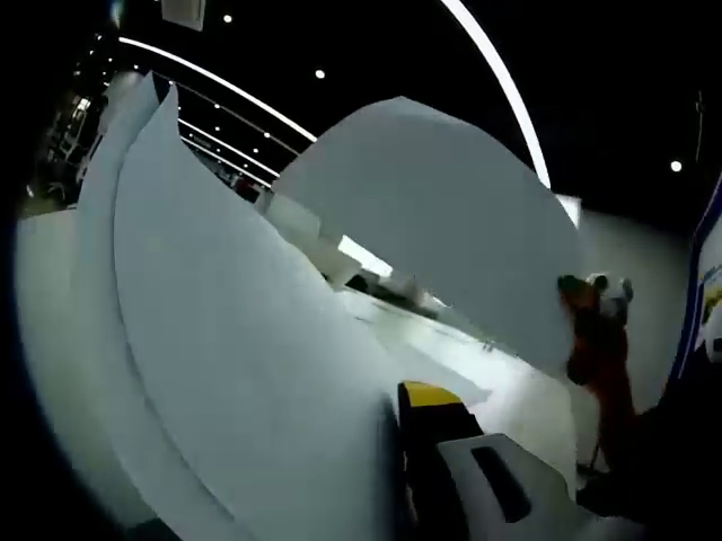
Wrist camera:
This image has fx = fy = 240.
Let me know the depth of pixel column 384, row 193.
About 15.2cm.
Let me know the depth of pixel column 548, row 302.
About 14.5cm.
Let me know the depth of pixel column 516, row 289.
About 14.6cm.
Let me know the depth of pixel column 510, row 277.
About 14.7cm.
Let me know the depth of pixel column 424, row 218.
About 15.0cm.
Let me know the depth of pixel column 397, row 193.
About 15.2cm.
